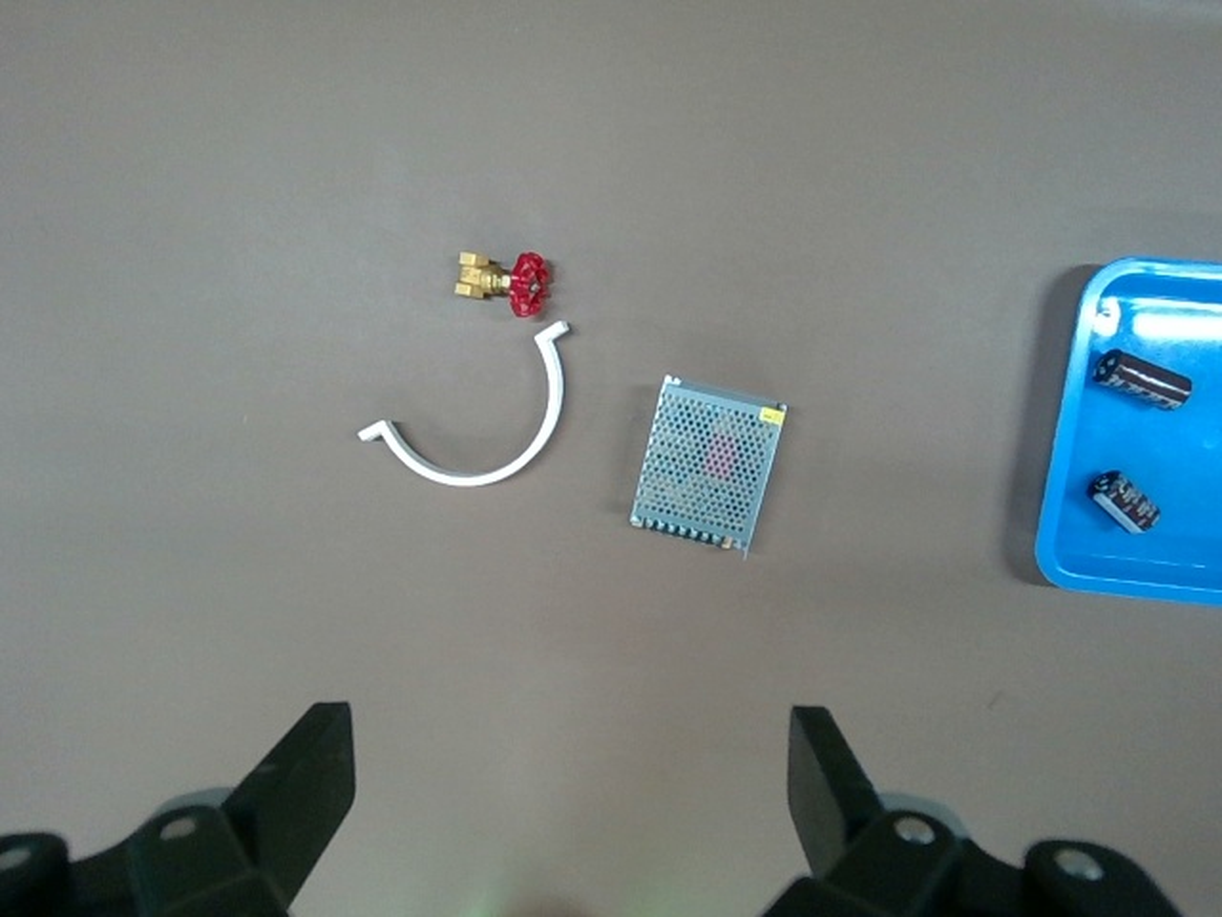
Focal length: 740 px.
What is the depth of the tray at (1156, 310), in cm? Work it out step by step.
Physical size ≈ 26.6 cm
Edges: (1129, 258), (1129, 595)
Size in pixels = 595 − 258 = 337 px
Distance = focal length × physical size ÷ size in pixels = 740 × 26.6 ÷ 337 = 58.4 cm
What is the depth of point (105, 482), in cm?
66.7
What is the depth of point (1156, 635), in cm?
62.6
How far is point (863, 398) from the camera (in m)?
0.614
